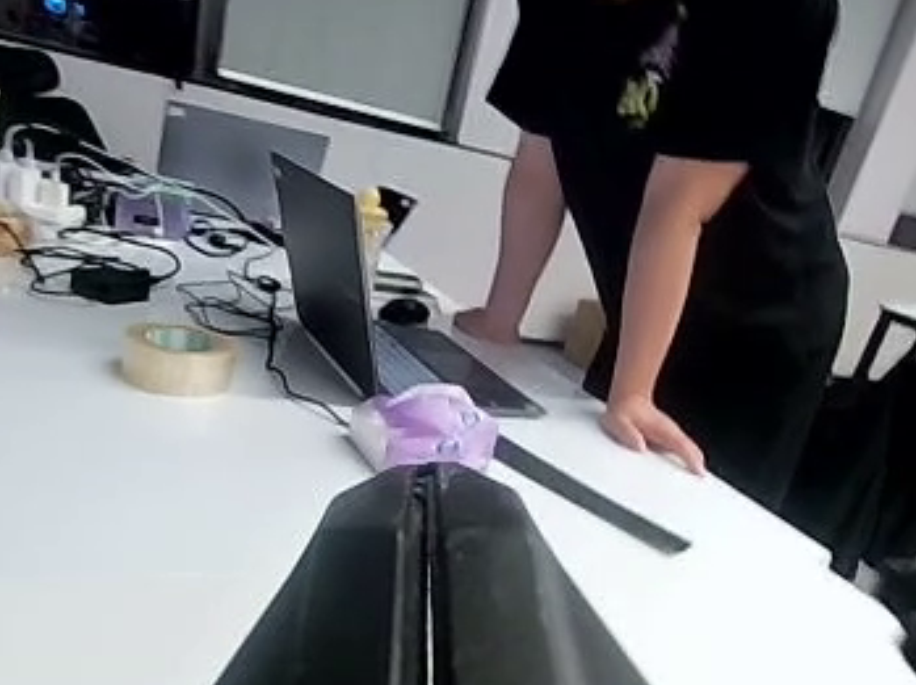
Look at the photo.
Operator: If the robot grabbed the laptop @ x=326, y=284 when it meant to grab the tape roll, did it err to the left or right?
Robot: right
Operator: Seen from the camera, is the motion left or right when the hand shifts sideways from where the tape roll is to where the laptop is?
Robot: right
